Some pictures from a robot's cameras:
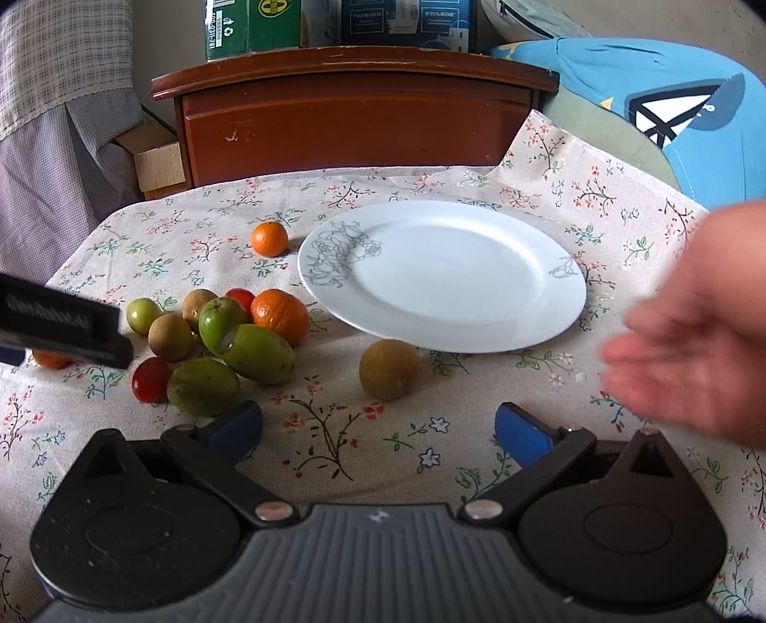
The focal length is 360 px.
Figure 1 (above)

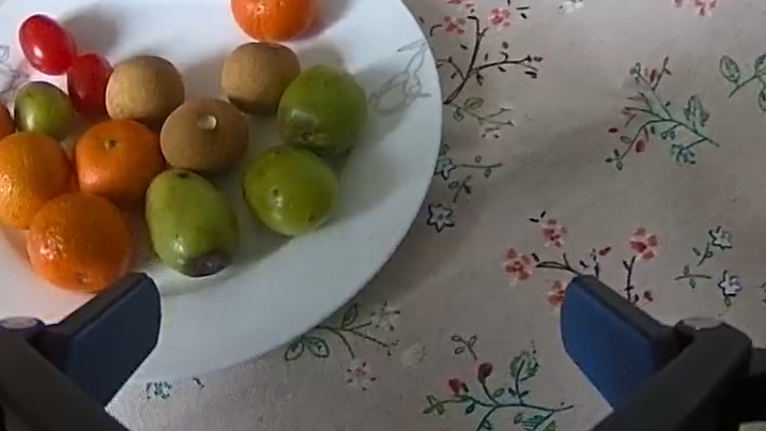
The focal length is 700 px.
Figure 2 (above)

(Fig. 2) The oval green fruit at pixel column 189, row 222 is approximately 2.7 centimetres in width.
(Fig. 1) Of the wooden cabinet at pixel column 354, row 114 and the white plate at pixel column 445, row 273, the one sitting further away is the wooden cabinet.
